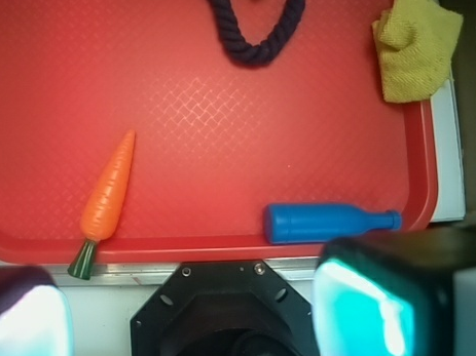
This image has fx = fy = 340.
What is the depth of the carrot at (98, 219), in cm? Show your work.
Physical span ≈ 12.4 cm
Opposite edges: (76, 277), (134, 132)
Apparent span = √((134 - 76)² + (277 - 132)²) = 156 px
Distance from the camera = focal length × physical span / apparent span = 340 × 12.4 / 156 = 27.0 cm
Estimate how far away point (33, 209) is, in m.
0.283
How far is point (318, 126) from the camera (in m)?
0.292
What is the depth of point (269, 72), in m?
0.295
